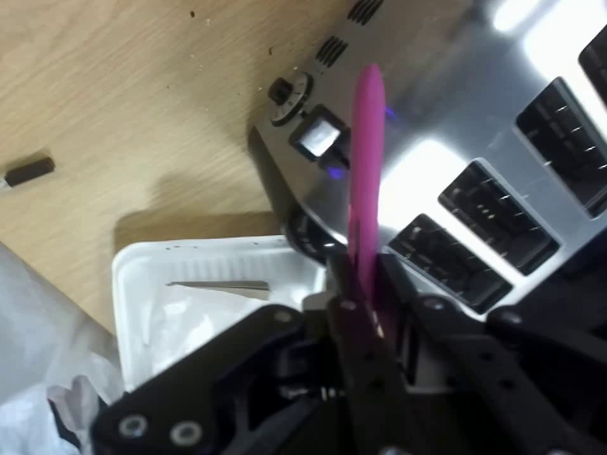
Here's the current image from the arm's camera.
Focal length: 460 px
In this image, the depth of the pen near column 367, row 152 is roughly 15.4cm.
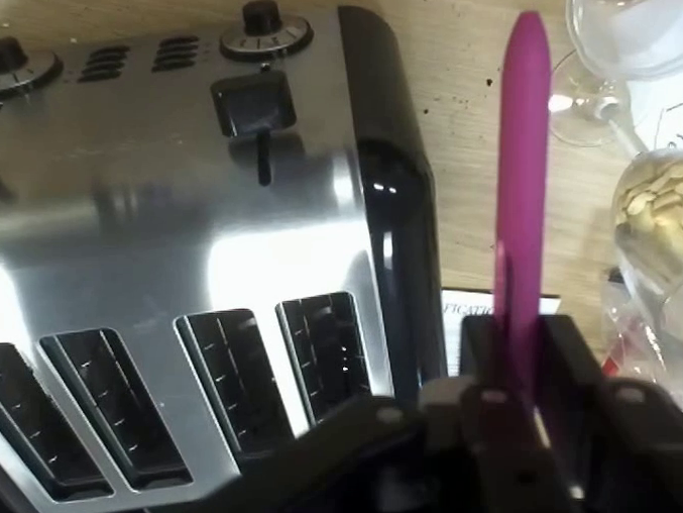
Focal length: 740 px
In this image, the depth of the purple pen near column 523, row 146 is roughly 15.5cm.
